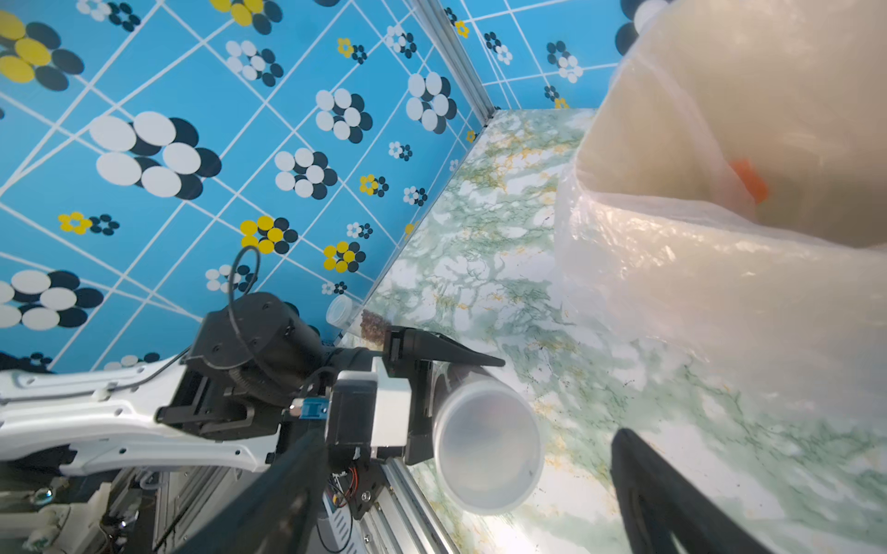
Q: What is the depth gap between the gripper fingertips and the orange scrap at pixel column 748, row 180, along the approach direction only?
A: 0.245 m
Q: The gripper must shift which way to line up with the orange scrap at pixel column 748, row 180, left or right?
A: Right
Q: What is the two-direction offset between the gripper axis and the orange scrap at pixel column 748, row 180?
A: Right by 0.276 m; up by 0.027 m
